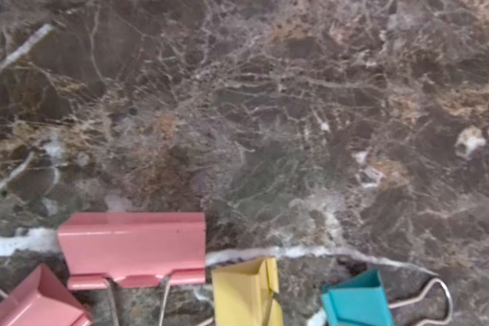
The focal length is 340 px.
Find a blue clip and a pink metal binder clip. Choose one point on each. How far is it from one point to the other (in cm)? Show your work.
Blue clip: pixel (354, 300), depth ≈ 13.8 cm
Pink metal binder clip: pixel (133, 249), depth ≈ 12.5 cm
Gap in the image plane ≈ 8.8 cm
Depth gap = 13.8 − 12.5 = 1.3 cm
Distance = √(gap in the image plane² + depth gap²) = √(8.8² + 1.3²) = 8.9 cm
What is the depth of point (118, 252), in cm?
12.5
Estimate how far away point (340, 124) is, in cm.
15.5
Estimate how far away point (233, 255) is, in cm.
14.5
